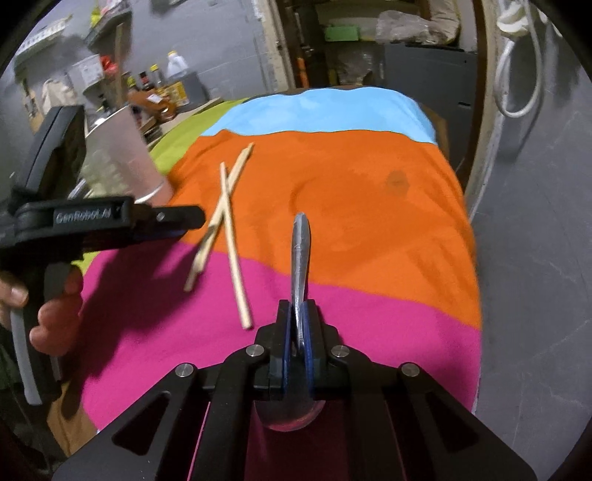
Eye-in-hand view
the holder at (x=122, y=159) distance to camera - 7.1in.
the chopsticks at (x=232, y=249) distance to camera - 6.2in.
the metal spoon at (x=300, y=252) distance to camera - 5.3in.
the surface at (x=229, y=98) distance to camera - 26.0in.
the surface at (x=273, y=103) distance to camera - 13.3in.
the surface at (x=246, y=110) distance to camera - 13.5in.
